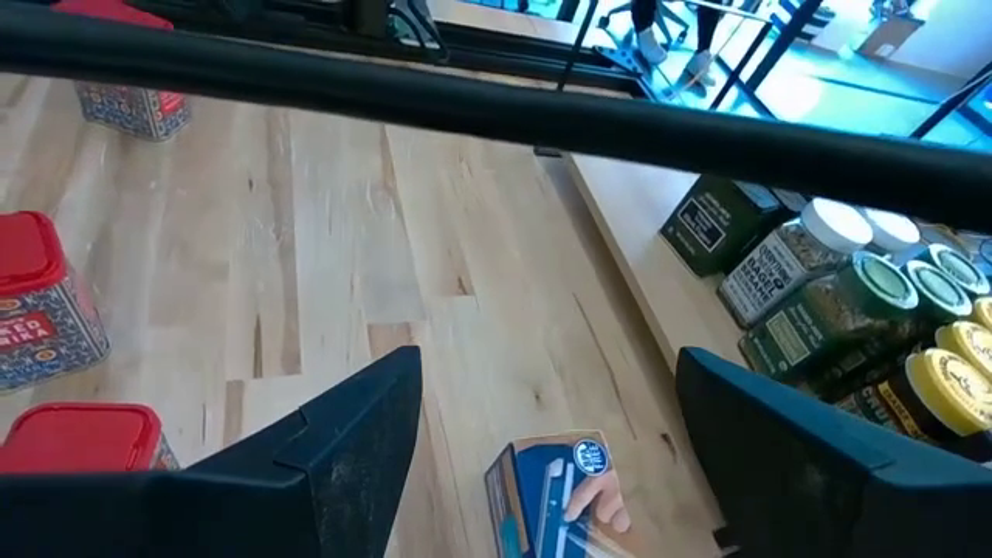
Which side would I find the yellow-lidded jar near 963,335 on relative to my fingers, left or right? right
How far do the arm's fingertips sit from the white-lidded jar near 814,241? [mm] 307
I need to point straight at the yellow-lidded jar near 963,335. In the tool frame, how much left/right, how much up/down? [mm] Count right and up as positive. (255, -75)
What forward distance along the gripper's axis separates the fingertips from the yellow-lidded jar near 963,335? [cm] 16.4
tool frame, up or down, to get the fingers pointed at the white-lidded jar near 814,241 down
